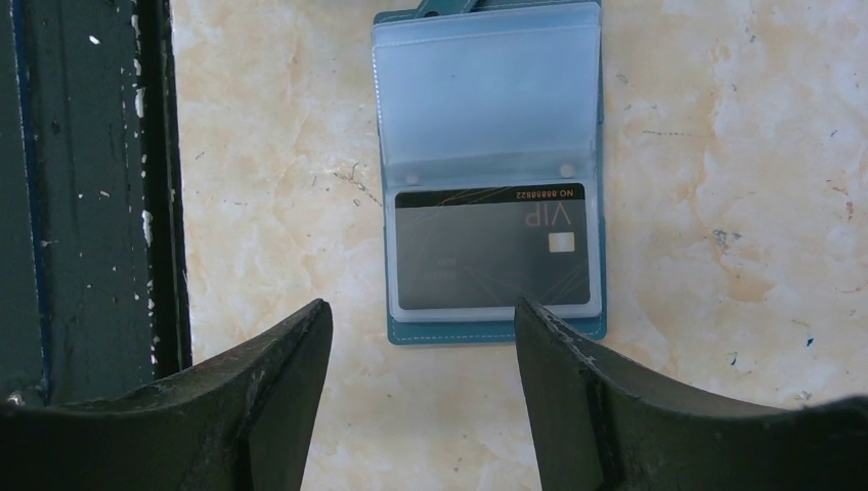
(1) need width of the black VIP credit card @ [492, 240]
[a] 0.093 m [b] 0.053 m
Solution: b
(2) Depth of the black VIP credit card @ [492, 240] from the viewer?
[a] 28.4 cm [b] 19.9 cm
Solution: b
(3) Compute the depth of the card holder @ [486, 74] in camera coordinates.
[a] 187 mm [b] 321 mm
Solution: a
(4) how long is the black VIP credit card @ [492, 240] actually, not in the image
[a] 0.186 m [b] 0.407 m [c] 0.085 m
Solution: c
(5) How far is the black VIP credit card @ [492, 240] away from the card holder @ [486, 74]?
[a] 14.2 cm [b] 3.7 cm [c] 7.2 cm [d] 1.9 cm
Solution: c
